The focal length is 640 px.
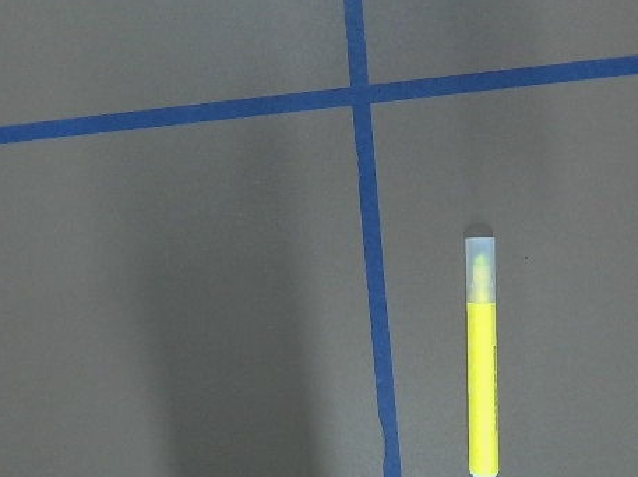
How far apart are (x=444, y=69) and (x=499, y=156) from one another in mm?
56

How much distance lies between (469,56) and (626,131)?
9.3 cm

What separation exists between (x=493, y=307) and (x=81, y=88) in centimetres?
26.4

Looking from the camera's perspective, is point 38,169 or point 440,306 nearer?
point 440,306

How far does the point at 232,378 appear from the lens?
1.207 feet

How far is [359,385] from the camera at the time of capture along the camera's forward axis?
0.359 m

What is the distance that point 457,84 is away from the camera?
0.353m

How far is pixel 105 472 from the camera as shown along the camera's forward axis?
377 mm

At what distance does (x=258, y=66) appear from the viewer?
36.7 cm

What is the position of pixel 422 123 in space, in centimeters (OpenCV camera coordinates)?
(5.7, -6.3, 35.6)

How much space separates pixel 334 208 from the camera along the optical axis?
0.361 meters

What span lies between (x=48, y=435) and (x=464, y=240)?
268 millimetres

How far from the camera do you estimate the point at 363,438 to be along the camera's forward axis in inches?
14.12

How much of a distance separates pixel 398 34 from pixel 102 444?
0.289 metres

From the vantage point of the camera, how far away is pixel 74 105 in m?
0.380

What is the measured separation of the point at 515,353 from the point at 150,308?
20.9 cm

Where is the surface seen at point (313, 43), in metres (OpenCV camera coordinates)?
(-0.003, -0.107, 0.363)

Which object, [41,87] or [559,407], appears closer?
[559,407]

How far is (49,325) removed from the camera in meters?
0.381

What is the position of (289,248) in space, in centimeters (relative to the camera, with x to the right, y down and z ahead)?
(-1.6, 0.6, 36.4)
